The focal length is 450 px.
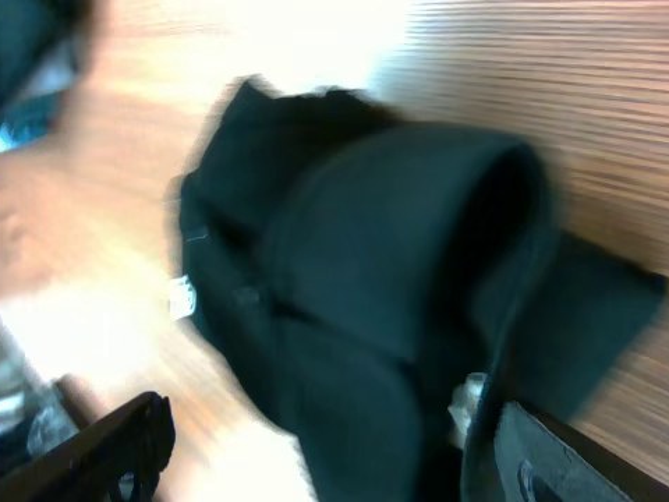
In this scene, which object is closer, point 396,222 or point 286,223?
point 396,222

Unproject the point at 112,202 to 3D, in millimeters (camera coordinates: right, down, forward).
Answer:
(-212, -46, 429)

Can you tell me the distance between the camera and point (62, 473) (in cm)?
5.9

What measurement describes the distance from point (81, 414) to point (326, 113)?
0.510 meters

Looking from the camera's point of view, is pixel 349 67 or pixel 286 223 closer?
pixel 286 223

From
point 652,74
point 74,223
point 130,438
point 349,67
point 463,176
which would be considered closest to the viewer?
point 130,438

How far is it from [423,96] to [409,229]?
0.320 ft

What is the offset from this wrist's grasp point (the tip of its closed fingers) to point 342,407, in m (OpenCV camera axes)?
(0.003, 0.026, 0.080)

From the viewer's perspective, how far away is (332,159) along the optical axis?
0.160 metres

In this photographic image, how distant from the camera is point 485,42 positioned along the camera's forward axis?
0.184 m

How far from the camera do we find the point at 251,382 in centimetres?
20.5

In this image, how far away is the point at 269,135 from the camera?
0.615ft

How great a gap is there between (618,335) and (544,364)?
2.6 cm

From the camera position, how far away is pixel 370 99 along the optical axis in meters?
0.224

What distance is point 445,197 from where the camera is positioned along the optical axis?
0.126 metres

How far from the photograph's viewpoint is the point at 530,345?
0.505 feet

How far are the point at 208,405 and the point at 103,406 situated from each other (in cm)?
21.1

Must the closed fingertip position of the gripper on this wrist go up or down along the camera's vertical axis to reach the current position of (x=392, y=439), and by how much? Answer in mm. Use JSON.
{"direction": "down", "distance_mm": 34}

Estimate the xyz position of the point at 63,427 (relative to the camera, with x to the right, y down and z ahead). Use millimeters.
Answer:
(-313, 203, 516)

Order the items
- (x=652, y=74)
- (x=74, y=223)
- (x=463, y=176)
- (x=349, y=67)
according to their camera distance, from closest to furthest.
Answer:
(x=463, y=176), (x=652, y=74), (x=349, y=67), (x=74, y=223)

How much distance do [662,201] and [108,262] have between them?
0.446 meters

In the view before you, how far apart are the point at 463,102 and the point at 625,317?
104 millimetres

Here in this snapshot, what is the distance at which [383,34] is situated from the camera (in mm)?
215

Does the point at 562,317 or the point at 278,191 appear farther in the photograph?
the point at 278,191

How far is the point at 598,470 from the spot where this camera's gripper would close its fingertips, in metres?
0.050

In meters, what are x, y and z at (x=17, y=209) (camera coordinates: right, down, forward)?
(-0.449, -0.058, 0.633)

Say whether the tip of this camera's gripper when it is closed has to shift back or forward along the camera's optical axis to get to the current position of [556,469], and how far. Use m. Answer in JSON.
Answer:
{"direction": "back", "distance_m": 0.023}
